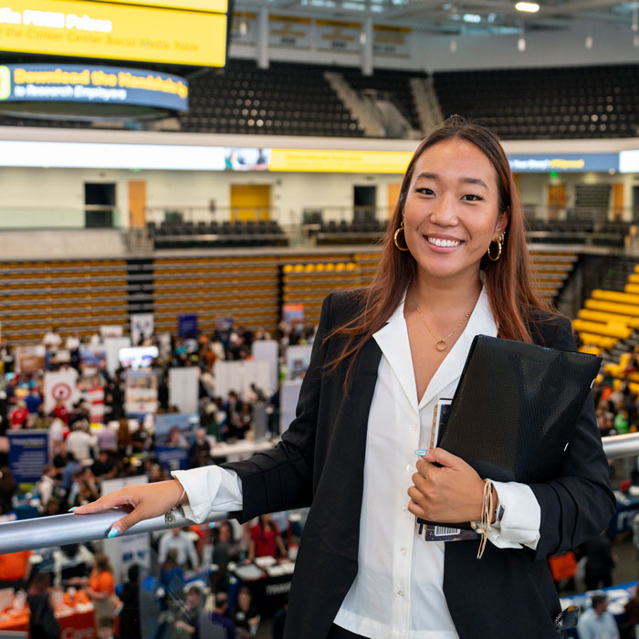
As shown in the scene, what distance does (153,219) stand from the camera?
19.2 metres

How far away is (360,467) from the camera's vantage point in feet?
4.45

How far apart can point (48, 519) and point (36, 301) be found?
17334mm

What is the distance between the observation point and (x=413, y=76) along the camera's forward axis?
1033 inches

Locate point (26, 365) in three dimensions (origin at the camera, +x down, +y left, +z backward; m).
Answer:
(0.71, 4.53, -12.59)

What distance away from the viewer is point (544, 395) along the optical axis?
4.02ft

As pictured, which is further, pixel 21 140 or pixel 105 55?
pixel 21 140

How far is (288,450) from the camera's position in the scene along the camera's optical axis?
1.52 metres

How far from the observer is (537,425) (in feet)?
4.04

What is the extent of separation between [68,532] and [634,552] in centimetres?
169

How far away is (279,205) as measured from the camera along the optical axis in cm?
2403

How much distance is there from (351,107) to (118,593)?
2321 cm

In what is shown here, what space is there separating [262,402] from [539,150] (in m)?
15.1

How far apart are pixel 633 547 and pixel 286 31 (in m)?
24.6

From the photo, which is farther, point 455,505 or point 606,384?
point 606,384

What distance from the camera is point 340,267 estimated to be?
21031 mm

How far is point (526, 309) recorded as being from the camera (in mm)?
1425

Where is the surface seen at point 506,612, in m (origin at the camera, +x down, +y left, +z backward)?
(0.46, -0.29, -1.28)

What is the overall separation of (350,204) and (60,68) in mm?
15546

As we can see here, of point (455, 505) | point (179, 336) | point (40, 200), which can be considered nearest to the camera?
point (455, 505)

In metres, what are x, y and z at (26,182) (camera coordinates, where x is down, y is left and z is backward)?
(-3.36, 7.17, -19.86)

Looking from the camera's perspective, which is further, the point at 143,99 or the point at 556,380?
the point at 143,99

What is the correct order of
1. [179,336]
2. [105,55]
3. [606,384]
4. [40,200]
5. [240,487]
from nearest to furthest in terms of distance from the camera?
[240,487] < [105,55] < [606,384] < [179,336] < [40,200]
